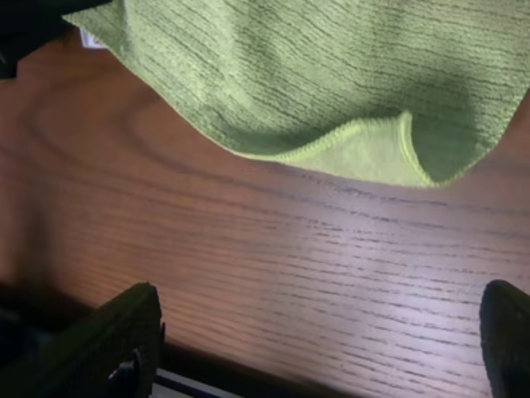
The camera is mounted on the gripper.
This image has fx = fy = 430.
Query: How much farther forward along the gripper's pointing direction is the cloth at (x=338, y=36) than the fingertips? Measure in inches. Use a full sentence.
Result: Along the gripper's pointing direction, the cloth at (x=338, y=36) lies ahead of the fingertips by 6.3 in.
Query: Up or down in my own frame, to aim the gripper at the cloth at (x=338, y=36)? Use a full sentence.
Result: For pointing at the cloth at (x=338, y=36), the required vertical shift in the end effector's frame is up.
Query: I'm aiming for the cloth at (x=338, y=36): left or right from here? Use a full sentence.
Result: The side of the gripper that the cloth at (x=338, y=36) is on is the right.
